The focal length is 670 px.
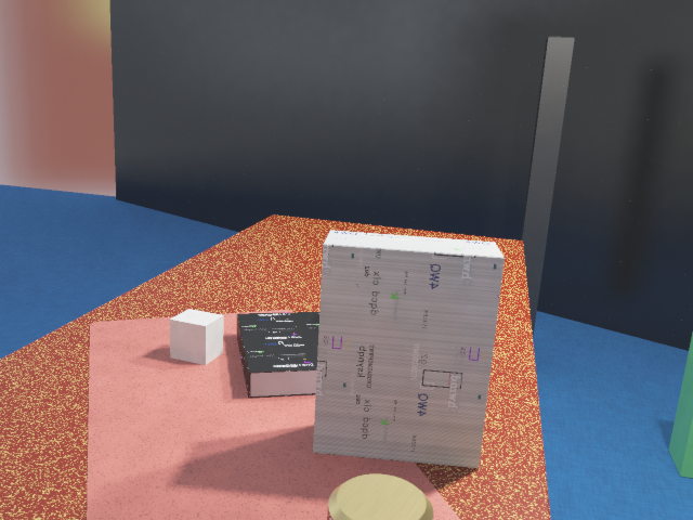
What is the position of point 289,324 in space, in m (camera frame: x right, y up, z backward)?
(-0.073, -0.082, -0.857)

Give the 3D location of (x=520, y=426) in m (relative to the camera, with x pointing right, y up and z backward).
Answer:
(0.181, -0.173, -0.696)

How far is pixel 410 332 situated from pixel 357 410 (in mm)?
89

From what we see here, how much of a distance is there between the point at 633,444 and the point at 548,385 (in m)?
0.443

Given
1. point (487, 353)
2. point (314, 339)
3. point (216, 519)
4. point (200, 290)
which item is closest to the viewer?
point (216, 519)

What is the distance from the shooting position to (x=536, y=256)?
8.335 feet

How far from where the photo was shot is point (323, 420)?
2.008ft

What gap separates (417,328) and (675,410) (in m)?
2.183

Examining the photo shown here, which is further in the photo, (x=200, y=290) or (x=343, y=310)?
(x=200, y=290)

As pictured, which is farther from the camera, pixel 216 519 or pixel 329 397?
pixel 329 397

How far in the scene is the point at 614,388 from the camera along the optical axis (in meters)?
2.546

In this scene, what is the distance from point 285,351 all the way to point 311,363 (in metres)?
0.043

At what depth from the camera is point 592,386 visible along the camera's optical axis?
2.553 meters

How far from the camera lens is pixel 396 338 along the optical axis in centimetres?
58.6

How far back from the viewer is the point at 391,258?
568 mm

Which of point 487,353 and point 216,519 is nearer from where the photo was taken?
point 216,519

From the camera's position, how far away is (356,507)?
0.328m

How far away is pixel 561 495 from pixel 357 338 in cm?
150.4

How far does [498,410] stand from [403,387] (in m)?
0.181

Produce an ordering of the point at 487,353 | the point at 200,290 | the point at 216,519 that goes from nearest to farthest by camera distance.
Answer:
1. the point at 216,519
2. the point at 487,353
3. the point at 200,290

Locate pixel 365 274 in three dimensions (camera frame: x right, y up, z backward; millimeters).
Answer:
(16, -13, -574)

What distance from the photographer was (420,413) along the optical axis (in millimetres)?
603

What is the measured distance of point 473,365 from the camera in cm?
58.7
